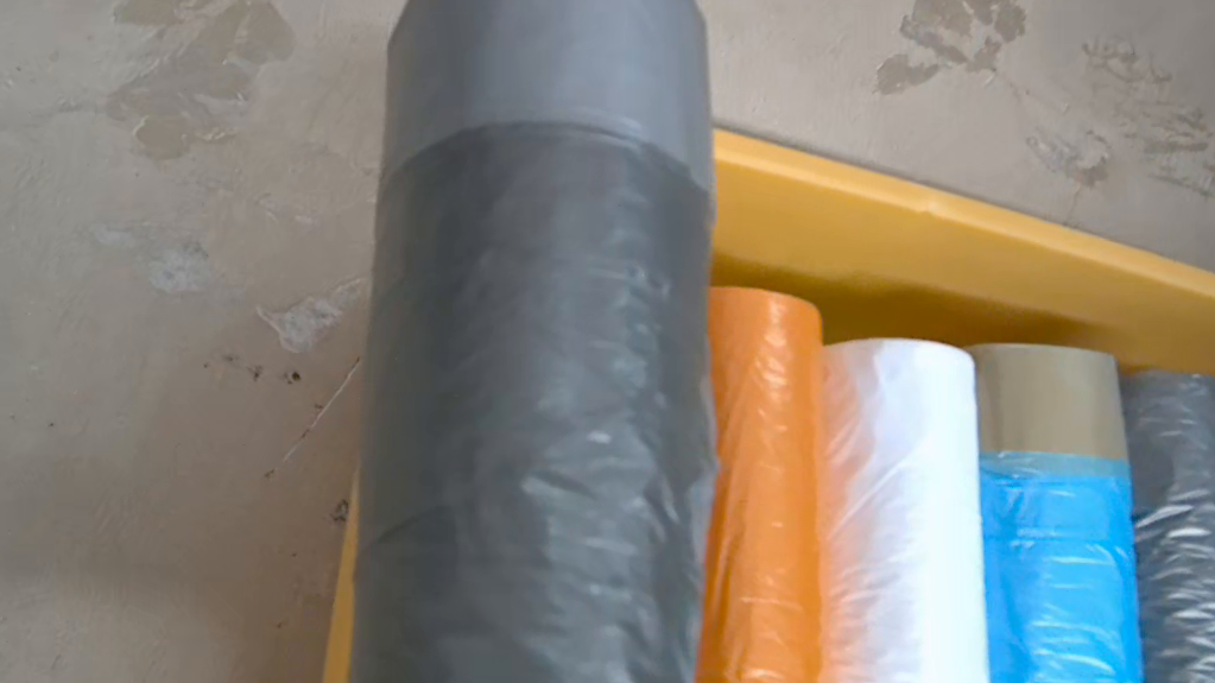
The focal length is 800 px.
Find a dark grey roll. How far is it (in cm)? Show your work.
Position in the image: (537, 454)
Endpoints: (359, 504), (706, 526)
Size in the image = √((706 - 359)² + (526 - 504)²) = 348 px
Actual size ≈ 3.5 cm
Depth = focal length × actual size / size in the image = 800 × 3.5 / 348 = 8.0 cm
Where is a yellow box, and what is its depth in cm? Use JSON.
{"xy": [900, 255], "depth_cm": 22.2}
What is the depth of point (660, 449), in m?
0.078
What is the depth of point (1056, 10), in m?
0.352
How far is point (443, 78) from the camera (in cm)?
9.3
